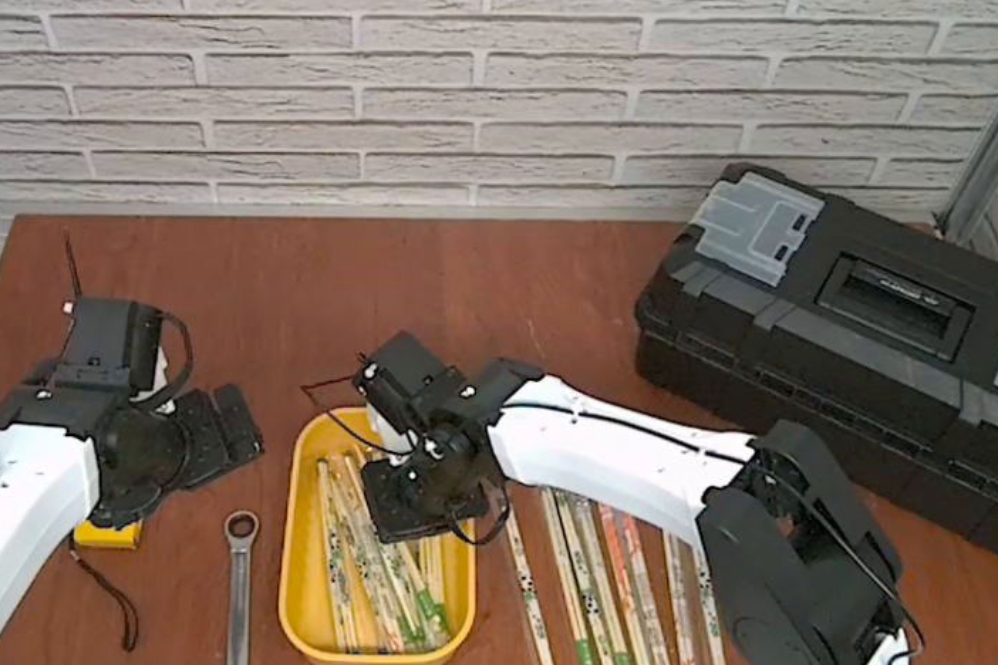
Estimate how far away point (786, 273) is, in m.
0.95
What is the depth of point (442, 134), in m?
1.19
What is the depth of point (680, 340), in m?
0.98
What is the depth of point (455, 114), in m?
1.17
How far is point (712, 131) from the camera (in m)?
1.19
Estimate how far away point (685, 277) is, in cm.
95.6
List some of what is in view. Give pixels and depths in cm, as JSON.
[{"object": "black plastic toolbox", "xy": [993, 401], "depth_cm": 86.0}]
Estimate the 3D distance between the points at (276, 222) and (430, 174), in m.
0.19
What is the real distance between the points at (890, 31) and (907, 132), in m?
0.15
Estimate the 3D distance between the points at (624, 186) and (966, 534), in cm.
52.8
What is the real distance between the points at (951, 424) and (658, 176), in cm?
47.8
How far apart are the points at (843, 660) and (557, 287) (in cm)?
64.5
